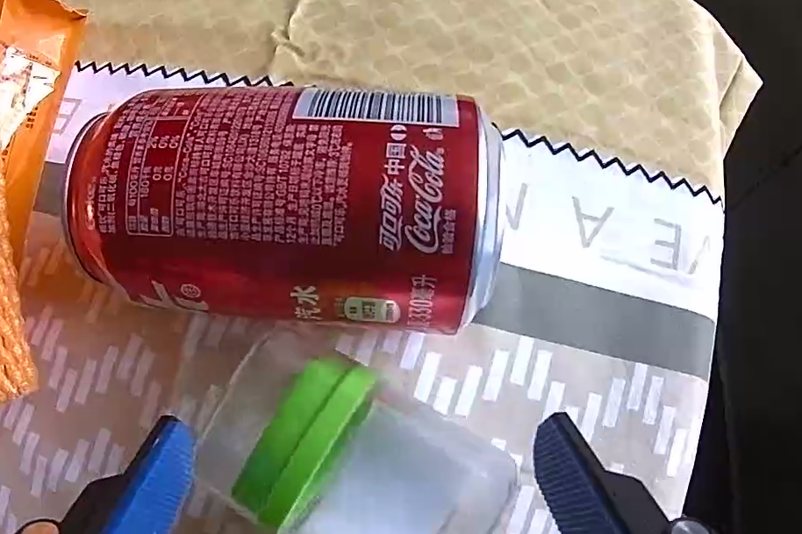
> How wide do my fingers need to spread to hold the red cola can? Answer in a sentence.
That'd be about 59 mm.
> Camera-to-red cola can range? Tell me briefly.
Roughly 120 mm.
